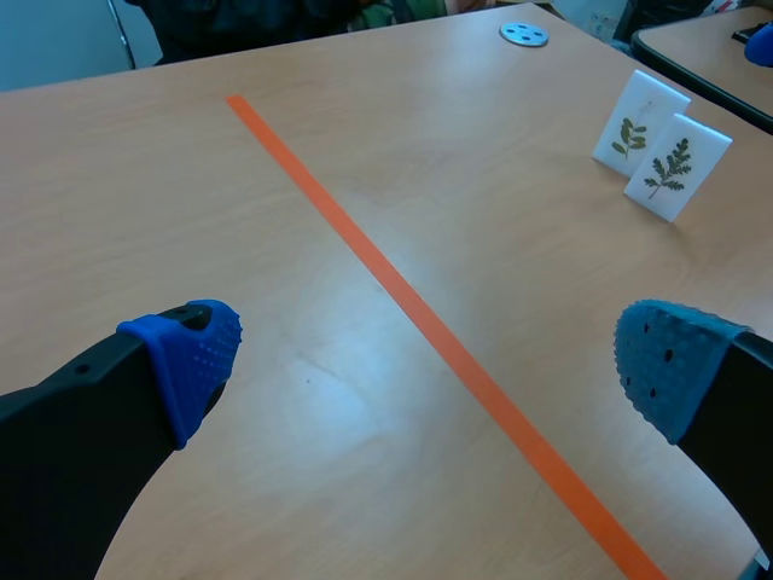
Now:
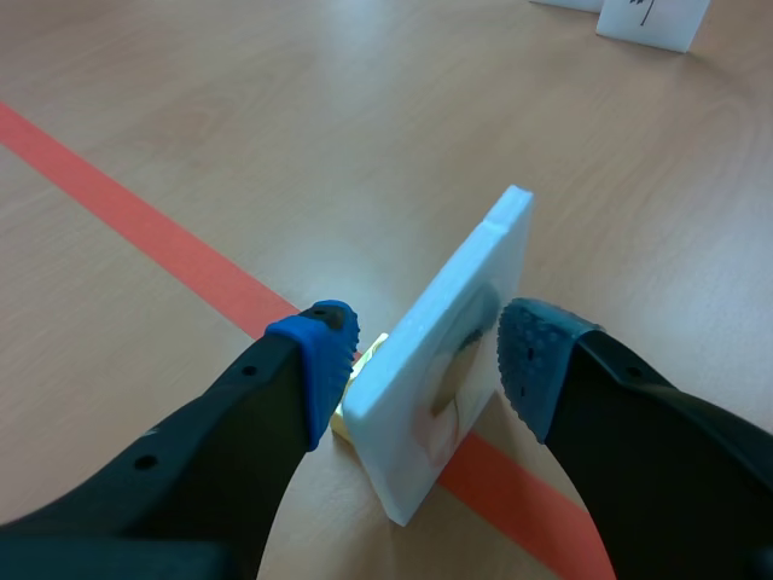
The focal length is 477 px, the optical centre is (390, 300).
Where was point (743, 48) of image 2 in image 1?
[705, 231]
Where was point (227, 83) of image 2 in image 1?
[399, 158]
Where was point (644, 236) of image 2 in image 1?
[598, 316]
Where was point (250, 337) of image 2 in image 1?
[394, 302]
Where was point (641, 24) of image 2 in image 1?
[649, 198]
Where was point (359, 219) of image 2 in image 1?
[457, 261]
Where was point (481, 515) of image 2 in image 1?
[480, 403]
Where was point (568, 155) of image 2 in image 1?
[576, 262]
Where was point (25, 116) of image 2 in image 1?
[285, 143]
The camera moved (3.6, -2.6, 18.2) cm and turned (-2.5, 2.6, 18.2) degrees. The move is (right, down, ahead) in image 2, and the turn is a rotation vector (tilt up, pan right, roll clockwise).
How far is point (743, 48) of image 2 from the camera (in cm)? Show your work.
In image 1: (705, 231)
Lens distortion: small
Without the rotation = (705, 231) rotated by (2.5, -2.6, -18.2) degrees = (639, 122)
Disparity in x = 639 - 743 = -104 px
Pixels from centre = 639 - 390 = 249 px
Depth = (focal length · move right - pixels from centre · move ahead) / disparity = (477 · 3.6 - 249 · 18.2) / (-104) = (1717.2 - 4531.8) / (-104) = -2814.6 / (-104) = 27.1 cm
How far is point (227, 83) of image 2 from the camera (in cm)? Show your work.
In image 1: (399, 158)
Lens distortion: small
Without the rotation = (399, 158) rotated by (2.5, -2.6, -18.2) degrees = (329, 143)
Disparity in x = 329 - 227 = 102 px
Pixels from centre = 329 - 390 = -61 px
Depth = (focal length · move right - pixels from centre · move ahead) / disparity = (477 · 3.6 - (-61) · 18.2) / 102 = (1717.2 - (-1110.2)) / 102 = 2827.4 / 102 = 27.7 cm
